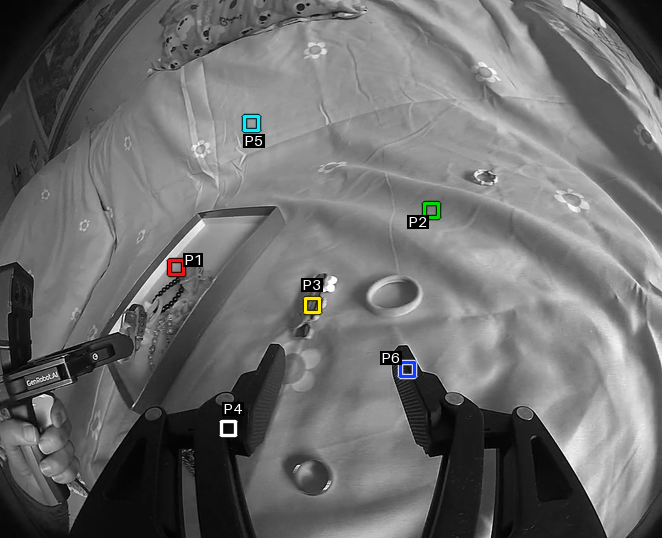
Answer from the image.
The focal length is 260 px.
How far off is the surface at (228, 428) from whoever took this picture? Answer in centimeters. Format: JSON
{"value_cm": 6.5}
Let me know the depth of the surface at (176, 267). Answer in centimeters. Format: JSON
{"value_cm": 34.5}
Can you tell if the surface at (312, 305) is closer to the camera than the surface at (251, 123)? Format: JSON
{"value": true}
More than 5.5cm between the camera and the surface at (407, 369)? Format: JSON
{"value": true}
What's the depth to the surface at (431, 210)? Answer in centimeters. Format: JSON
{"value_cm": 21.9}
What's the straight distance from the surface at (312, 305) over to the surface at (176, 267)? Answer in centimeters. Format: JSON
{"value_cm": 28.0}
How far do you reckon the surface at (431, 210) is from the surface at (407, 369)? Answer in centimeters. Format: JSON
{"value_cm": 17.2}
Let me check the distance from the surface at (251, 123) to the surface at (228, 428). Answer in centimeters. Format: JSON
{"value_cm": 54.1}
